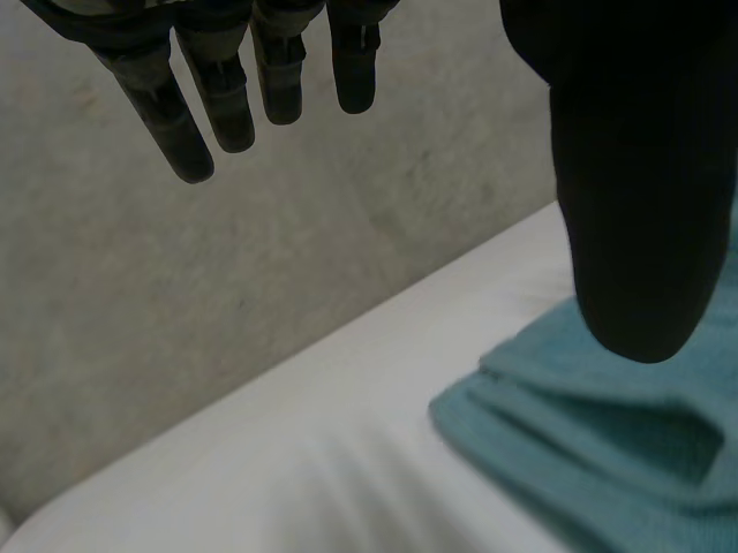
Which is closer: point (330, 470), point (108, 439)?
Point (330, 470).
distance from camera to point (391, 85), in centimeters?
66.8 centimetres.
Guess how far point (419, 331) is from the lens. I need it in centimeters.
52.3 centimetres.
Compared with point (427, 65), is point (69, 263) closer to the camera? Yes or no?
Yes.
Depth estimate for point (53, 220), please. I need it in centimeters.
53.6 centimetres.
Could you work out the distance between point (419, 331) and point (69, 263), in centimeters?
42.9 centimetres.
